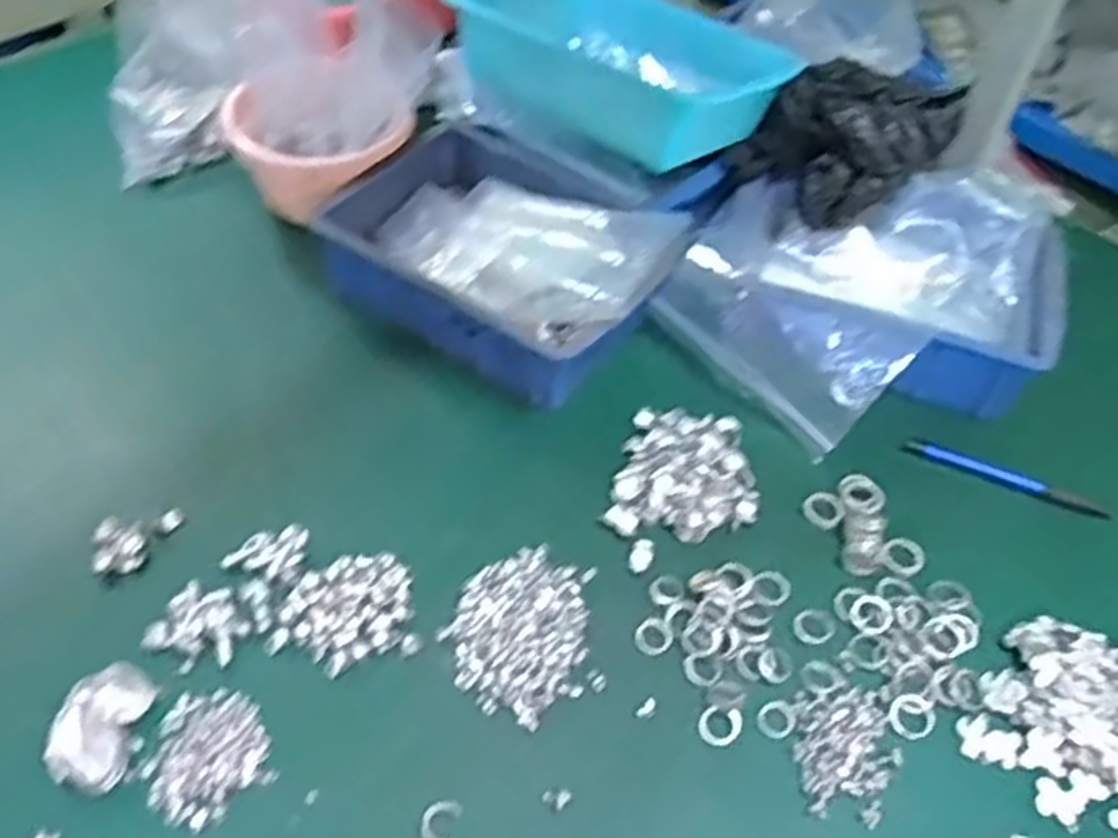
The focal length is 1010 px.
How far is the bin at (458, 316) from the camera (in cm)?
78.2
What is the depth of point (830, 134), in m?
0.764
